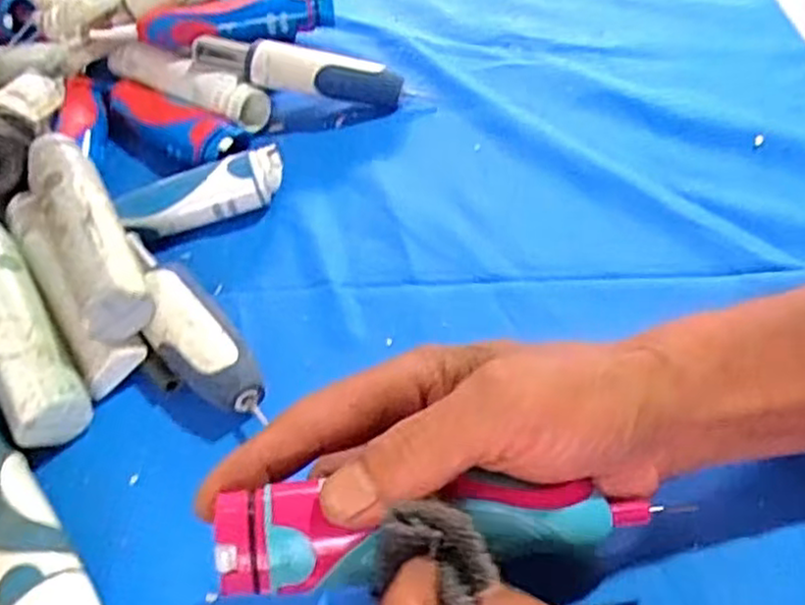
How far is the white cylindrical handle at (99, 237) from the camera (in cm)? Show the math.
Opposite edges: (47, 134), (129, 339)
Real span ≈ 11.4 cm
Span in the image = √((129 - 47)² + (339 - 134)²) = 221 px
Focal length ≈ 730 px
Depth = focal length × real span / span in the image = 730 × 11.4 / 221 = 37.7 cm
